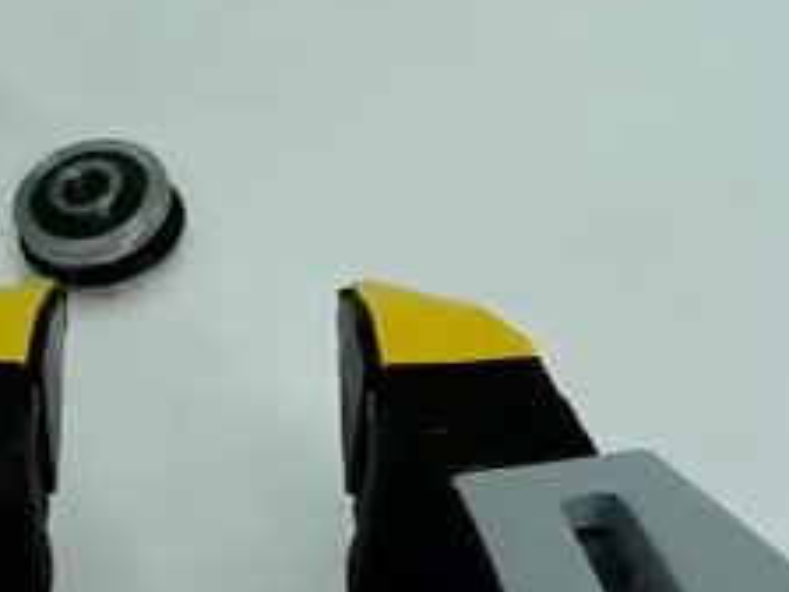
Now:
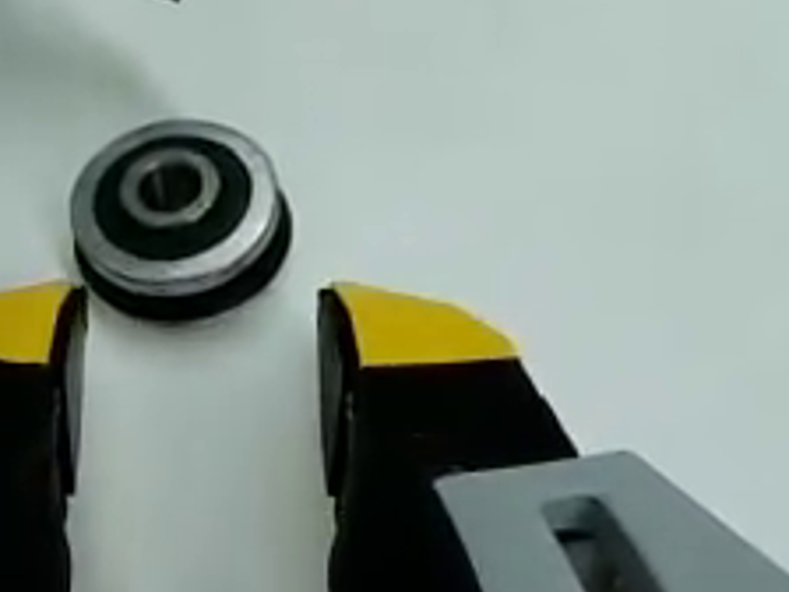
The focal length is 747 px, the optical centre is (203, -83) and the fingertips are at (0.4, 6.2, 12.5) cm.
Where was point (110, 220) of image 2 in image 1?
[43, 215]
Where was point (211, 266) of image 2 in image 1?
[121, 240]
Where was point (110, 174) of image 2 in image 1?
[42, 182]
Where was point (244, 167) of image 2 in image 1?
[142, 168]
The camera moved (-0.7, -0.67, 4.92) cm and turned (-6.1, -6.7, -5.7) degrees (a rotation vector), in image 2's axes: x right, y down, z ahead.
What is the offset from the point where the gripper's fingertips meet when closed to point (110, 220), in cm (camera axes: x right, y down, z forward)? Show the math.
Same point in image 1: (43, 215)
Lens distortion: noticeable, but triangulation still works here
With the camera's turn undone = (43, 215) rotated by (6.1, 6.7, 5.7) degrees = (113, 110)
Parallax in y = 110 - 220 = -110 px
Pixels from centre = 110 - (-83) = 193 px
Depth = (focal length × move down - pixels from centre × move ahead) / parallax = (747 × (-0.67) - 193 × 4.92) / (-110) = (-500.49 - 949.56) / (-110) = -1450.05 / (-110) = 13.2 cm
Right of the camera ≈ -1.7 cm
Down from the camera ≈ 5.7 cm
Offset = (right, down, depth) - fingertips = (-1.7, 5.7, 13.2) - (0.4, 6.2, 12.5) = (-2.1, -0.5, 0.7) cm
Between the fingers? maybe
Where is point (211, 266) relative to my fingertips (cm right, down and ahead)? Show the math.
Same point in image 1: (121, 240)
Lens distortion: noticeable, but triangulation still works here
With the camera's turn undone = (121, 240) rotated by (6.1, 6.7, 5.7) degrees = (184, 142)
Parallax in y = 142 - 266 = -124 px
Pixels from centre = 142 - (-83) = 225 px
Depth = (focal length × move down - pixels from centre × move ahead) / parallax = (747 × (-0.67) - 225 × 4.92) / (-124) = (-500.49 - 1107) / (-124) = -1607.49 / (-124) = 13.0 cm
Right of the camera ≈ 0.2 cm
Down from the camera ≈ 6.6 cm
Offset = (right, down, depth) - fingertips = (0.2, 6.6, 13.0) - (0.4, 6.2, 12.5) = (-0.2, 0.4, 0.5) cm
Between the fingers? yes
